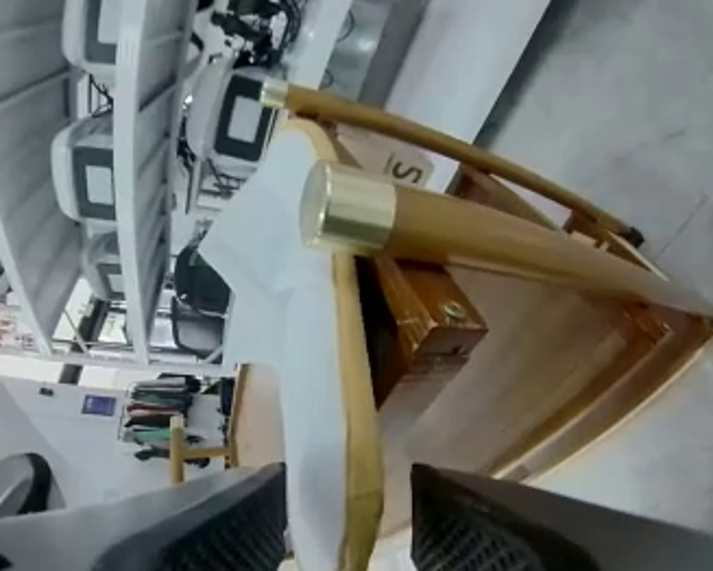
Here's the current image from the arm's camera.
Q: Tell me the distance from the camera to the spot at x=526, y=22.
A: about 26.2 inches
Q: What's the distance between the spot at x=162, y=408 and the spot at x=55, y=125?
A: about 143.4 inches
Q: How far away from the viewer does the spot at x=162, y=408 sit?
A: about 139.8 inches
Q: The spot at x=445, y=208: more than 6.6 inches from the lens or not?
A: no
Q: Distance from camera to the spot at x=73, y=476: does it exceed 80 inches?
A: yes
Q: Is the spot at x=55, y=125 located more distant from the camera compared to the spot at x=367, y=127?
A: yes
